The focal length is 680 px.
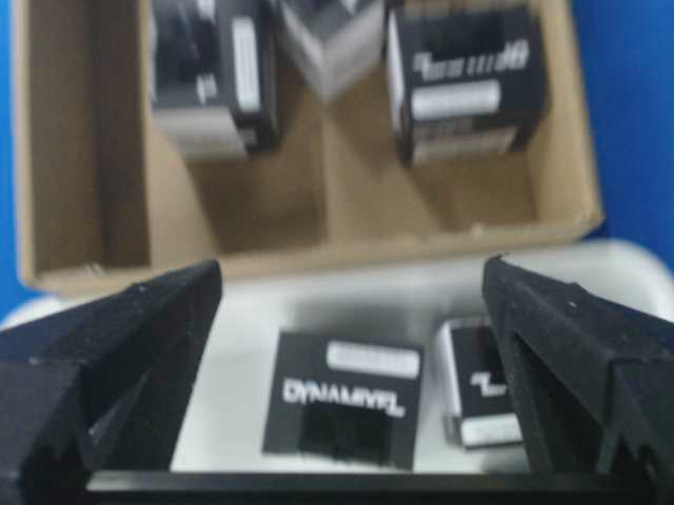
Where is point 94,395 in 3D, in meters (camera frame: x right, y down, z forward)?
(-0.034, 0.019, 0.097)

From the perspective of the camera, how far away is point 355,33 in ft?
0.96

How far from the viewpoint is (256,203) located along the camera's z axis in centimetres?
32.5

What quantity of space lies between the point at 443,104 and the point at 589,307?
0.579 ft

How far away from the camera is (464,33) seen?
28.2 centimetres

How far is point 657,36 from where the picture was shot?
13.07 inches

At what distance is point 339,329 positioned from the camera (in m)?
0.31

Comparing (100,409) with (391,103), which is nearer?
(100,409)

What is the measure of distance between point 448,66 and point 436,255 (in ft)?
0.26

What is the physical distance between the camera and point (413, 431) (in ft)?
0.83

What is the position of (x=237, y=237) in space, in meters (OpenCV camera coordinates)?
(-0.045, -0.012, 0.323)

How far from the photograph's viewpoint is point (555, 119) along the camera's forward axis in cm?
27.9

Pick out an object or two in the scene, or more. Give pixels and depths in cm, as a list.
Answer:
- box (342,413): 25.6 cm

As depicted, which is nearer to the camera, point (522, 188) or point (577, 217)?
point (577, 217)

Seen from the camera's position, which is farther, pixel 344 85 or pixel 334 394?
pixel 344 85

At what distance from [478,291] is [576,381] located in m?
0.18

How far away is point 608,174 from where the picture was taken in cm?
32.1

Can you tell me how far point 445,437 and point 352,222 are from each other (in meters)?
0.11
